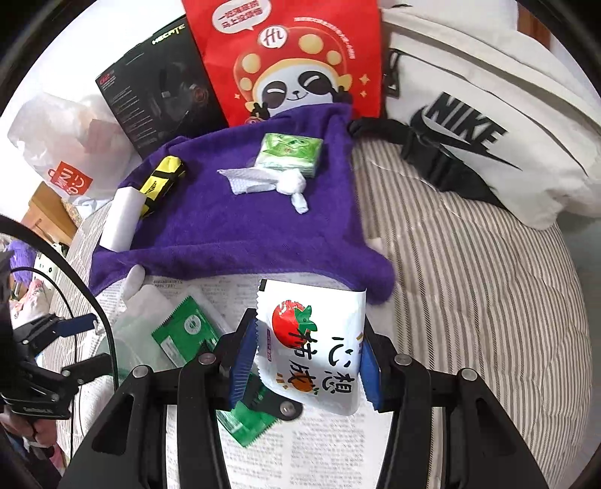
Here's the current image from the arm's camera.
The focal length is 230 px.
<question>In three-dimensional space, how far apart are the surface at column 337, row 299 and the surface at column 357, row 242? No need to be exact.</question>
<answer>9cm</answer>
<question>Which is nearer to us in this shot, the surface at column 357, row 242 or the surface at column 410, row 129?</question>
<answer>The surface at column 357, row 242</answer>
<question>Which is nearer in depth, the surface at column 337, row 299 or the surface at column 167, row 213?</question>
<answer>The surface at column 337, row 299</answer>
<question>Give me the difference in range between the surface at column 219, row 136 and the surface at column 383, row 391, the first being farther. No need to be exact.</question>
<answer>23cm</answer>
<question>How much distance separates the camera from the surface at column 158, row 347? No need to be exact.</question>
<answer>16cm</answer>
<question>distance from the surface at column 167, row 213 to the surface at column 410, row 129? No need to be exact.</question>
<answer>32cm</answer>
<question>What's the as-the-crow-flies distance from the surface at column 219, row 136 to the surface at column 158, row 347? No need to be exact.</question>
<answer>29cm</answer>
